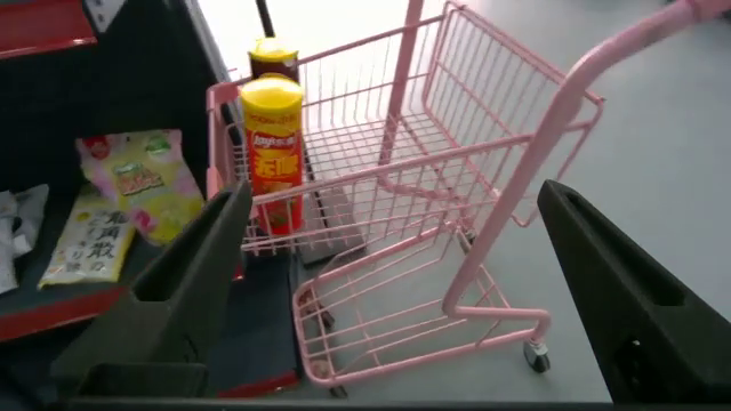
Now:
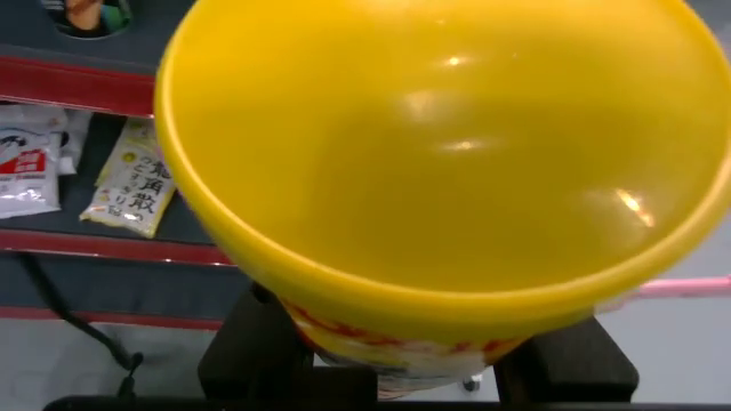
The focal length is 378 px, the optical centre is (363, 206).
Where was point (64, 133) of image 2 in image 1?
[16, 217]
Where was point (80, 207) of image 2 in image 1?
[38, 275]
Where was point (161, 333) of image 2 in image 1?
out of view
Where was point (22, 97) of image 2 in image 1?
out of view
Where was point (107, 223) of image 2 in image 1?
[67, 282]
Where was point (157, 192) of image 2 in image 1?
[114, 237]
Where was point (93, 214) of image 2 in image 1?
[51, 277]
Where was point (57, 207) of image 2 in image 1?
[14, 285]
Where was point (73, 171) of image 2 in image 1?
[29, 249]
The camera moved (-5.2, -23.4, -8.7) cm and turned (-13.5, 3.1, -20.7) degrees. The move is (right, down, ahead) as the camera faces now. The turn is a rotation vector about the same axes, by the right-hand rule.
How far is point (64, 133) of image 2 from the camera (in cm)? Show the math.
Match in image 1: (16, 217)
Lens distortion: small
With the camera's turn undone = (16, 217) rotated by (13.5, -3.1, 20.7) degrees = (-10, -18)
Shift in y = -18 - 133 = -151 px
Pixels from centre = -18 - 206 = -224 px
Depth = (focal length × move down - pixels from centre × move ahead) / shift = (378 × (-23.4) - (-224) × (-8.7)) / (-151) = (-8845.2 - 1948.8) / (-151) = -10794 / (-151) = 71.5 cm
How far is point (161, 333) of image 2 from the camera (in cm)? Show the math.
Match in image 1: out of view, so can't triangulate
Depth ≈ 105.7 cm
